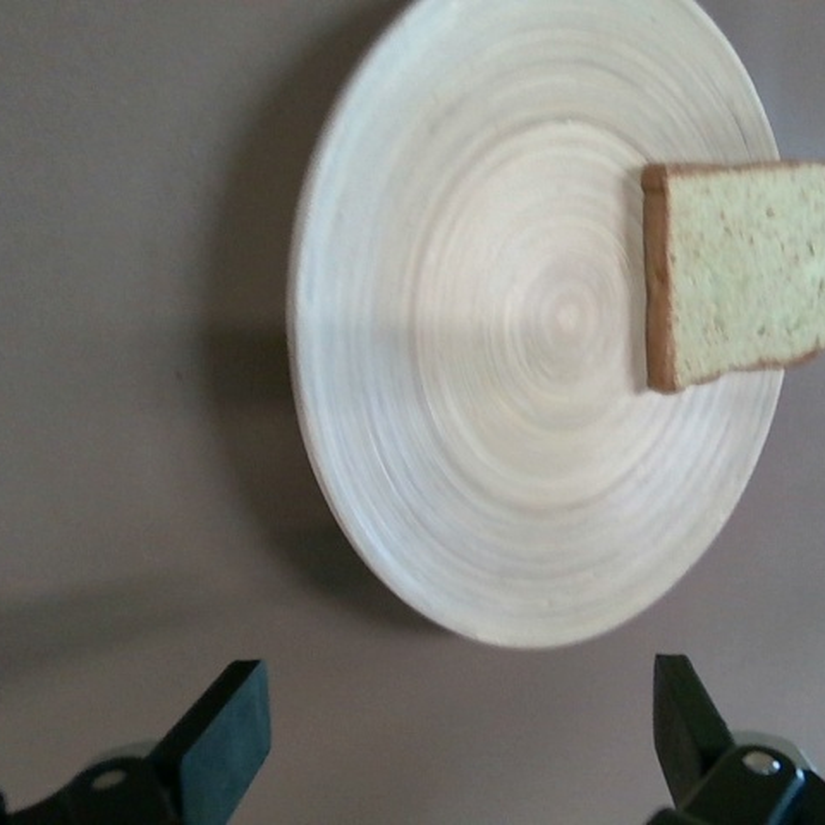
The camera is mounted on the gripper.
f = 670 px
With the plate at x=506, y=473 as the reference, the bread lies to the right in the picture.
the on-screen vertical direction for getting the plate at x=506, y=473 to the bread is up
